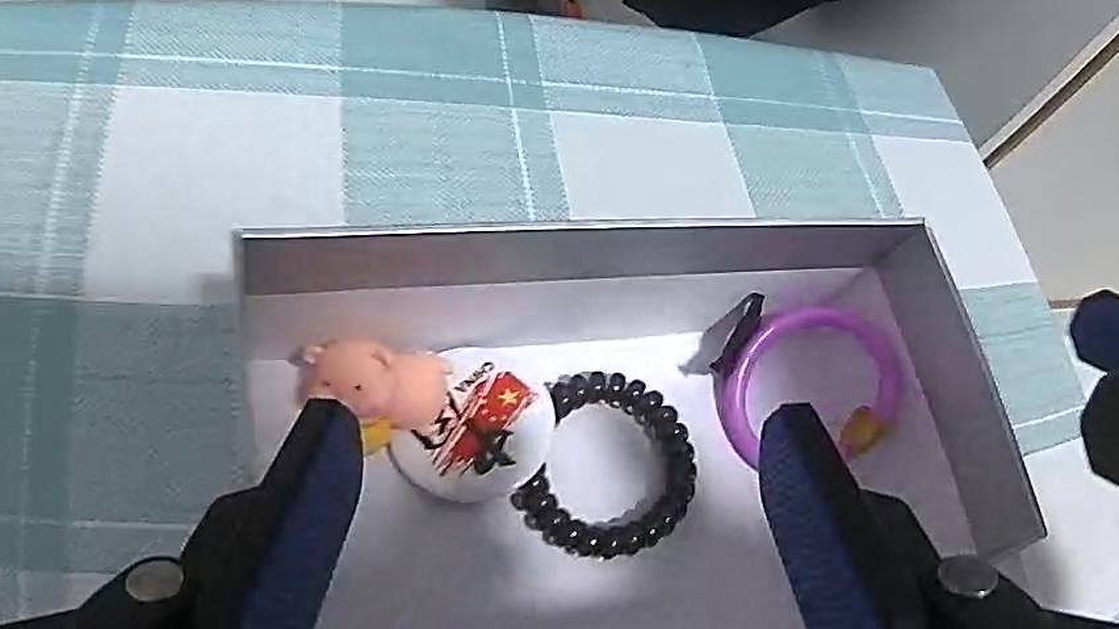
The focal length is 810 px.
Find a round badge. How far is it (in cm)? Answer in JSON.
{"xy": [489, 439], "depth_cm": 19.4}
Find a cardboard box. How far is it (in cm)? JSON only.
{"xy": [452, 623], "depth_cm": 17.5}
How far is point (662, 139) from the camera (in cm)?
28.6
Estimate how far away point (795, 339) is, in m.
0.243
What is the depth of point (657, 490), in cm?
21.0
